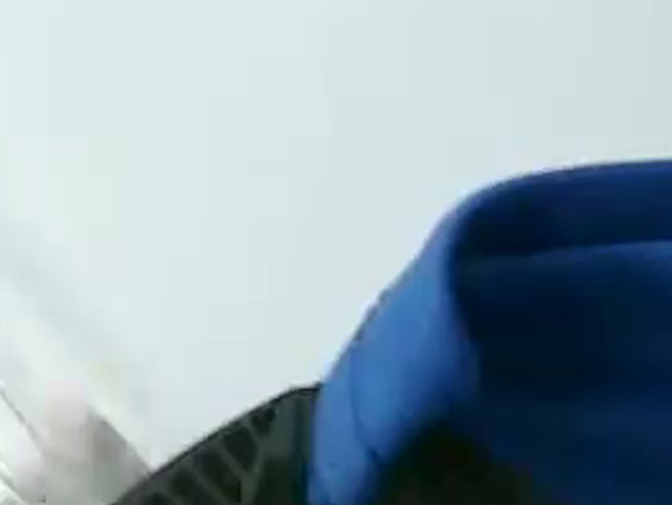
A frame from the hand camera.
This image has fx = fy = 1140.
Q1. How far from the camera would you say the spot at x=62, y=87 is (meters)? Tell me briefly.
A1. About 0.586 m from the camera.

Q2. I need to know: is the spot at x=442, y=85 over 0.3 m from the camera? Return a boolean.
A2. True

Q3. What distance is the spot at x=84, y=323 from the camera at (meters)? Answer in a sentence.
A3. It's about 0.611 m away.

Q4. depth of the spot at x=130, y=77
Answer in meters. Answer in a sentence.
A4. It's 0.573 m away.

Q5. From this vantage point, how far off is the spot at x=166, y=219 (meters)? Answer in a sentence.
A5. That's 0.585 m.

